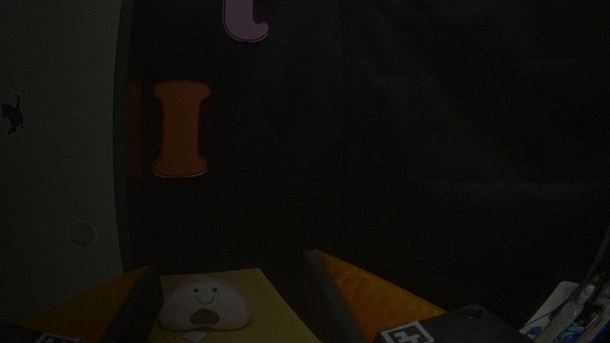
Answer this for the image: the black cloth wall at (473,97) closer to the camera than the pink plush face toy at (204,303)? no
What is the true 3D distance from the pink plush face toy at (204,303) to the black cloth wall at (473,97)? ~910 millimeters
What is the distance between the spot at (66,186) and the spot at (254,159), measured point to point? ~705 millimeters
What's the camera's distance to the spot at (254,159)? ~1008 millimeters
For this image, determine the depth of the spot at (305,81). ~1040 millimeters
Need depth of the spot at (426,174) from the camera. ~915 millimeters
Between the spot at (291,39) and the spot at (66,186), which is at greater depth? the spot at (291,39)
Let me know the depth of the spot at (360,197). ~1120 millimeters
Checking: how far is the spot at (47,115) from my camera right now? ~290 millimeters
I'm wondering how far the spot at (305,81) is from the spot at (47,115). ~868 millimeters
